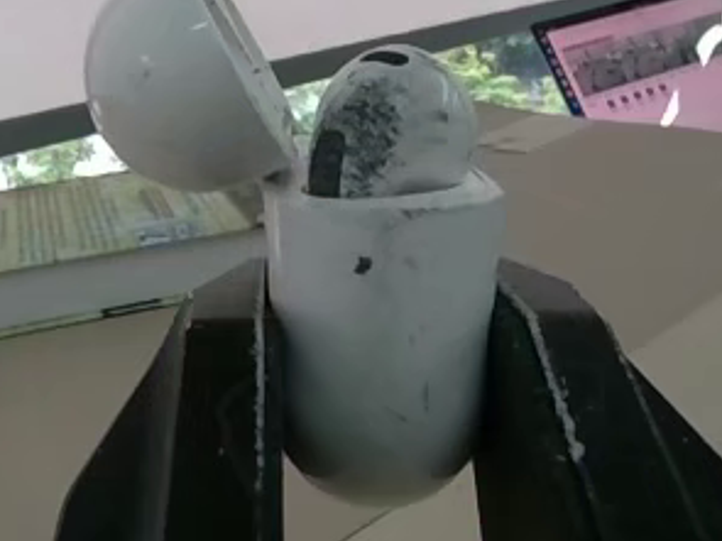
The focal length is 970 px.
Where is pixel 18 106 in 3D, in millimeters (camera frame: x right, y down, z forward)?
(-274, -131, 748)

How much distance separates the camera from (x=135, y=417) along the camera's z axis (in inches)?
2.84

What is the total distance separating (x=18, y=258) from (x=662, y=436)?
1.447 ft

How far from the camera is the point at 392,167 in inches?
3.08

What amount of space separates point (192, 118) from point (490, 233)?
26 millimetres

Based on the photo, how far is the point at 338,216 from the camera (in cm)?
7.5

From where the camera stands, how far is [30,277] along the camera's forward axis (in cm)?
45.4

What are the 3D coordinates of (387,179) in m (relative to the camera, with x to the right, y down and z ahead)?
(0.002, -0.007, 0.078)

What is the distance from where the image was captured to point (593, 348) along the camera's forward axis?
77mm

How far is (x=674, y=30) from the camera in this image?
3.719 ft

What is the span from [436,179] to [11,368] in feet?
1.26

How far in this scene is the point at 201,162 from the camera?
0.248ft

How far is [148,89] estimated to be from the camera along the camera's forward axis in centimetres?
7.2

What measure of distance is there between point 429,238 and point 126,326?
1.330 feet

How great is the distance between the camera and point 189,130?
74mm

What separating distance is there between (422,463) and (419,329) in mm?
13

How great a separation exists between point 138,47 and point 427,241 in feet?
0.09

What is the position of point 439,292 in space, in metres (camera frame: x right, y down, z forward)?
(0.006, 0.002, 0.077)
